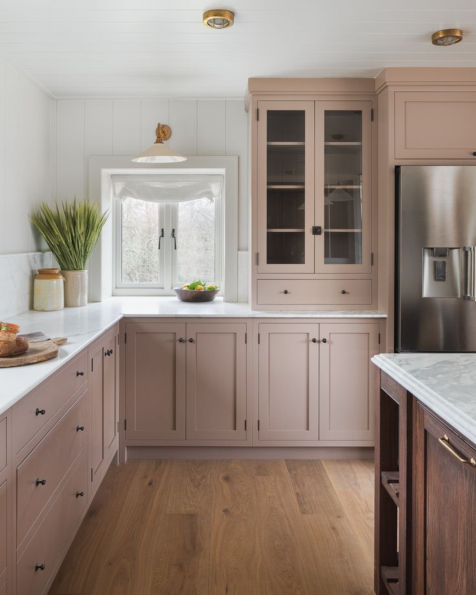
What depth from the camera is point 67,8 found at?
7.51 ft

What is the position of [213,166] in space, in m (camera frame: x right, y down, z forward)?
(-0.18, -0.92, 3.66)

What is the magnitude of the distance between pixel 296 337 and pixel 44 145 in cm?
214

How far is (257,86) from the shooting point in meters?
3.21

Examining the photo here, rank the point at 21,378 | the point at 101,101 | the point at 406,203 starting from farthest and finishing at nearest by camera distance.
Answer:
the point at 101,101, the point at 406,203, the point at 21,378

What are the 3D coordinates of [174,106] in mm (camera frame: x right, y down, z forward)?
(-448, -1345, 3654)

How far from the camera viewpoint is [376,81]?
10.5 ft

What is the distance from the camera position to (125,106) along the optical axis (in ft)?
12.0

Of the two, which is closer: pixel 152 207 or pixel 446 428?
pixel 446 428

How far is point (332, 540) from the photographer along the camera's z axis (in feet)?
7.60

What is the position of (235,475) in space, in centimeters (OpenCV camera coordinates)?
(-2, 103, 301)

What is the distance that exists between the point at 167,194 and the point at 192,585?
8.69 feet

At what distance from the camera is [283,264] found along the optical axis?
3.27m

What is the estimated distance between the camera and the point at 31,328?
257 cm

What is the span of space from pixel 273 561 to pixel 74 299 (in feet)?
6.77

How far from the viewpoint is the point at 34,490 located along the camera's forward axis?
5.33 feet

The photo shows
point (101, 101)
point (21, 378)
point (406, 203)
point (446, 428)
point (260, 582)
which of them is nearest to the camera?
point (446, 428)

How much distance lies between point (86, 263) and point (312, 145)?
175 centimetres

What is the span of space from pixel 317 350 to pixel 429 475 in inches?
68.5

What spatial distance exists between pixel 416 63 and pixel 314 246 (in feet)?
3.91

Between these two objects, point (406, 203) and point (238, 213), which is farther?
point (238, 213)

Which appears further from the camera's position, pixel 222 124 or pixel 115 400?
pixel 222 124

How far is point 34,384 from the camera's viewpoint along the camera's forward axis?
60.6 inches
